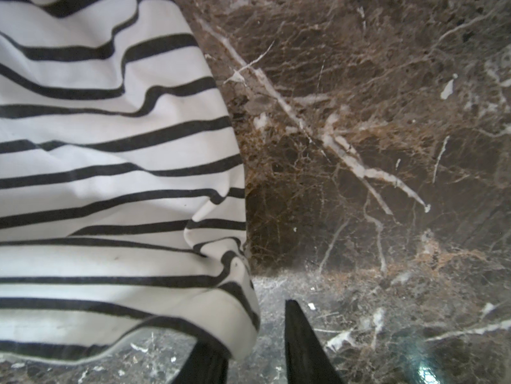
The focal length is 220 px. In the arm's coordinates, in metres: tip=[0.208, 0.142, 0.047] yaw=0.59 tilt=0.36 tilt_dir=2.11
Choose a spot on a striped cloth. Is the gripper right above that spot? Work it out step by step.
Striped cloth: pixel (99, 203)
Going straight down, the gripper lands at: (254, 269)
Gap right in the picture ≈ -0.085 m
Gap up in the picture ≈ 0.041 m
Picture right, in the arm's axes = (cos(yaw), sin(yaw)) = (cos(0.59), sin(0.59)) = (0.831, 0.556)
Picture up, in the arm's axes = (-sin(yaw), cos(yaw)) = (-0.556, 0.831)
Move = gap right × picture right + gap up × picture up = -0.085 × (0.831, 0.556) + 0.041 × (-0.556, 0.831) = (-0.093, -0.013) m
Goal = tip + move = (0.208, 0.142) + (-0.093, -0.013) = (0.115, 0.129) m
Distance to move = √((-0.093)² + (-0.013)²) = 0.094 m
Lined up (within 0.02 m)? 0.094 ≥ 0.02, so no
